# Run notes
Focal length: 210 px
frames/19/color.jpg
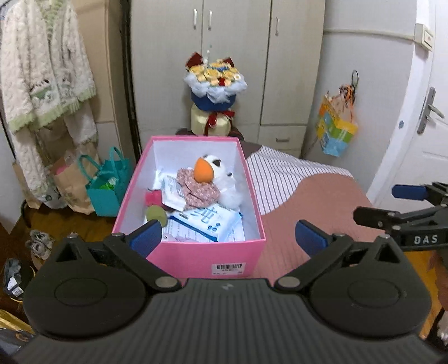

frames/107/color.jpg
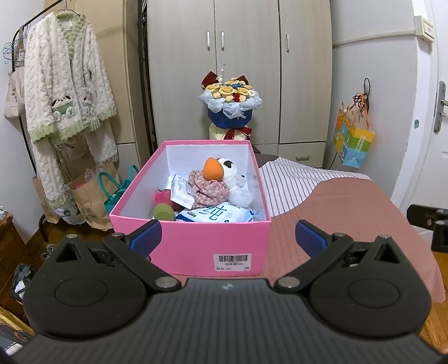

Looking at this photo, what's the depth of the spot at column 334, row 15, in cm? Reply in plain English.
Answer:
Measured from the camera, the spot at column 334, row 15 is 88.0 cm away.
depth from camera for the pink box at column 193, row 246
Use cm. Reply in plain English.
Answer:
The pink box at column 193, row 246 is at a depth of 24.2 cm.
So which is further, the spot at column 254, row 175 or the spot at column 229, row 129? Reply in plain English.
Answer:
Of the spot at column 254, row 175 and the spot at column 229, row 129, the one with the larger depth is the spot at column 229, row 129.
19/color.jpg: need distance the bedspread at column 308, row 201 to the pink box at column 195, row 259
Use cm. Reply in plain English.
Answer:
The distance from the bedspread at column 308, row 201 to the pink box at column 195, row 259 is 32.0 cm.
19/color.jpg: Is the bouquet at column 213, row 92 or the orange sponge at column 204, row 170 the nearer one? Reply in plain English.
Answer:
Between the bouquet at column 213, row 92 and the orange sponge at column 204, row 170, the one that comes first in depth is the orange sponge.
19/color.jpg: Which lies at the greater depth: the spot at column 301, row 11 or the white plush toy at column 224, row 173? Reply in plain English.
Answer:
Between the spot at column 301, row 11 and the white plush toy at column 224, row 173, the more distant from the lens is the spot at column 301, row 11.
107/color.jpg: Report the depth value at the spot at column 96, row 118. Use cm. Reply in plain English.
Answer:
The spot at column 96, row 118 lies at roughly 91.5 cm from the camera.
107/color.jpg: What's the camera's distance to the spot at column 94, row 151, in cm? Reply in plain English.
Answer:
The distance from the camera to the spot at column 94, row 151 is 105.2 cm.
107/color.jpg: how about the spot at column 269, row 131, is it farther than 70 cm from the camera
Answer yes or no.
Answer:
Yes.
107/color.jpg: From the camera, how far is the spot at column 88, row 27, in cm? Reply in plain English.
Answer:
The spot at column 88, row 27 has a depth from the camera of 70.8 cm.
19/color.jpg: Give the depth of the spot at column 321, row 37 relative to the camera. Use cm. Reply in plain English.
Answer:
The photo places the spot at column 321, row 37 at a depth of 92.4 cm.
